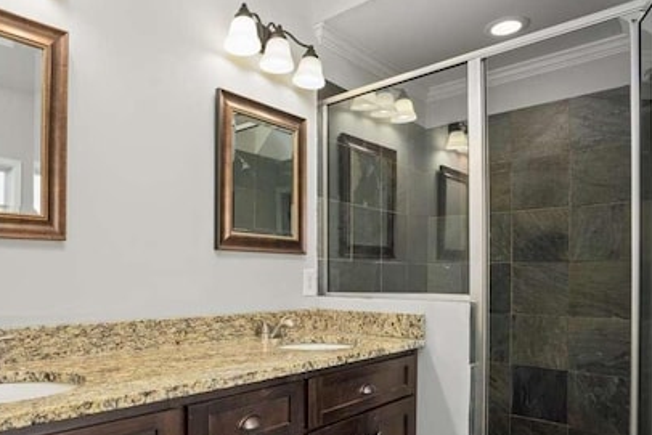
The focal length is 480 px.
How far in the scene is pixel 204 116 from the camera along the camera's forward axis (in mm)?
1957

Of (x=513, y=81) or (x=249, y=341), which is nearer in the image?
(x=249, y=341)

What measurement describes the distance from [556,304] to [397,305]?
1269mm

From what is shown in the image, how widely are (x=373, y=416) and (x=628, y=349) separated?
66.4 inches

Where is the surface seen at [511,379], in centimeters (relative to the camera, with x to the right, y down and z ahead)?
(110, 99, 302)

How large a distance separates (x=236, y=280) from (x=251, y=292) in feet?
0.35

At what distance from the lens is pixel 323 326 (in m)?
2.33

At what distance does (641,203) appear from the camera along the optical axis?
1.83 metres

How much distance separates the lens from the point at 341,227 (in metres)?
2.54

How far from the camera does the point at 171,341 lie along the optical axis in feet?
5.57

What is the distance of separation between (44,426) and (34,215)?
75 cm

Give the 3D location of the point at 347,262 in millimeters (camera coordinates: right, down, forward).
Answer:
(99, 236, 2494)

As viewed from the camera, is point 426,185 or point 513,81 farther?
point 513,81

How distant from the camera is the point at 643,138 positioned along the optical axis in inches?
72.2

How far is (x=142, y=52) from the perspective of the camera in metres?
1.74

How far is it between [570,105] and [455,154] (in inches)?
44.1

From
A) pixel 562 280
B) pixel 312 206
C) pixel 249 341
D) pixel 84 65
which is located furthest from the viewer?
pixel 562 280

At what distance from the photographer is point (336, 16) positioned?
2.53 meters

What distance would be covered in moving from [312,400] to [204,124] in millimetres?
1155

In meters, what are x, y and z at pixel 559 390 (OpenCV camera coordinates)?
(1.30, 0.99, 2.87)

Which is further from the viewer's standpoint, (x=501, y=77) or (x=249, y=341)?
(x=501, y=77)

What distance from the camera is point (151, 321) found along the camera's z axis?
164 centimetres

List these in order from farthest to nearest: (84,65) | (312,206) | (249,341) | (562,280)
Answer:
(562,280) → (312,206) → (249,341) → (84,65)
